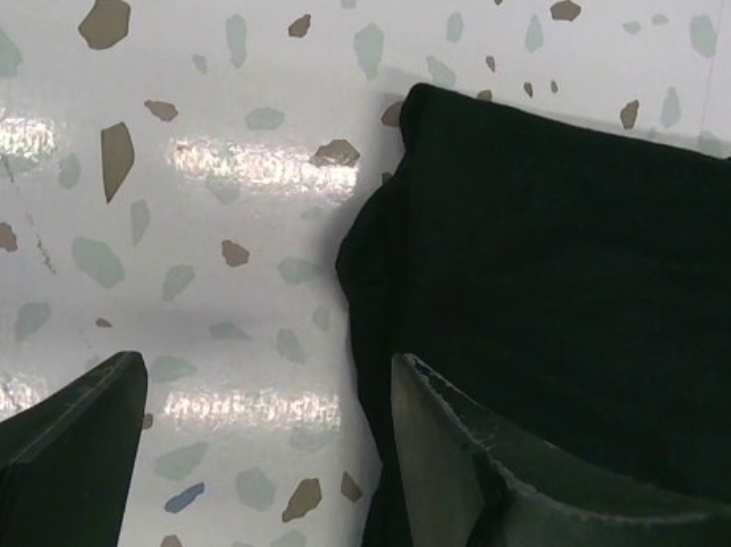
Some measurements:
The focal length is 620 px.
fingertips → the black cloth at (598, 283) ... 14.7 cm
